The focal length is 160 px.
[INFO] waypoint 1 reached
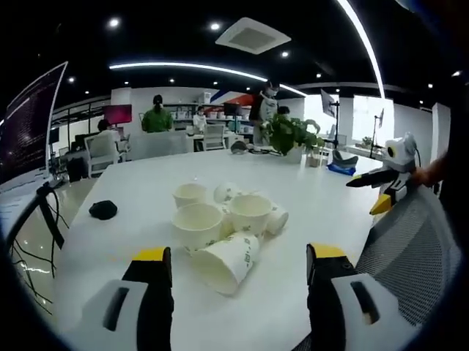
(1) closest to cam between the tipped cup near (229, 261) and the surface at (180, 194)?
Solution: the tipped cup near (229, 261)
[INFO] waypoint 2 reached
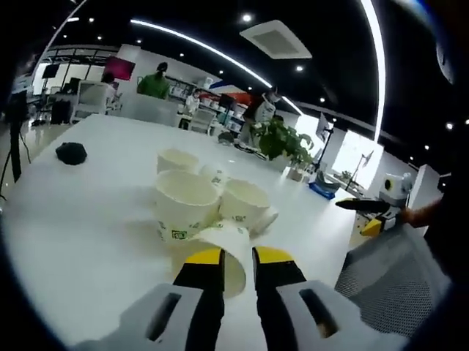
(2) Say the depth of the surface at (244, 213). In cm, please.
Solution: 19.0 cm
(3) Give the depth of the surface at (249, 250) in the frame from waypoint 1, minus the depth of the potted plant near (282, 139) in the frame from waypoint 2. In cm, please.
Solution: -62.4 cm
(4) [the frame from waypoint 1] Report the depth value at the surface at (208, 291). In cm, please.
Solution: 17.3 cm
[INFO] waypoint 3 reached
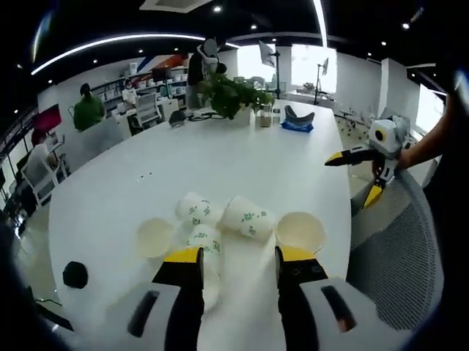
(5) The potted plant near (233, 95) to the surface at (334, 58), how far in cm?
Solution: 521.1 cm
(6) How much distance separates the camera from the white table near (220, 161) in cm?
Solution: 52.8 cm
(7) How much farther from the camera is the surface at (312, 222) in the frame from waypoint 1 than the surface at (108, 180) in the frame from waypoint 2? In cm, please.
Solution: 10.8 cm
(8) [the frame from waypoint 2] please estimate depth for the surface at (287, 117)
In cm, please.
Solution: 598.1 cm
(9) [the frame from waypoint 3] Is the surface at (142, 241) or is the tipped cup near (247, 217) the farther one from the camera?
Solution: the tipped cup near (247, 217)
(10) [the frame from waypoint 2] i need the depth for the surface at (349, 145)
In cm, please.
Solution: 436.4 cm
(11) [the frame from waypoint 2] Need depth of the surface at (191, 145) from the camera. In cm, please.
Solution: 72.4 cm
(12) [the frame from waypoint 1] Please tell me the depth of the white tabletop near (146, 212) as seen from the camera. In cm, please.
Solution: 36.0 cm
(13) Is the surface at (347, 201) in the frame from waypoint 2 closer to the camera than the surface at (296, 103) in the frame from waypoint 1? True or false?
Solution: true
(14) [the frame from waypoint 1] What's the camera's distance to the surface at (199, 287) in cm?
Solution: 17.7 cm
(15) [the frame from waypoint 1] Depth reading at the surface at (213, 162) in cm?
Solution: 89.5 cm
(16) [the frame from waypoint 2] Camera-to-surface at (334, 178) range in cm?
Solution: 322.2 cm
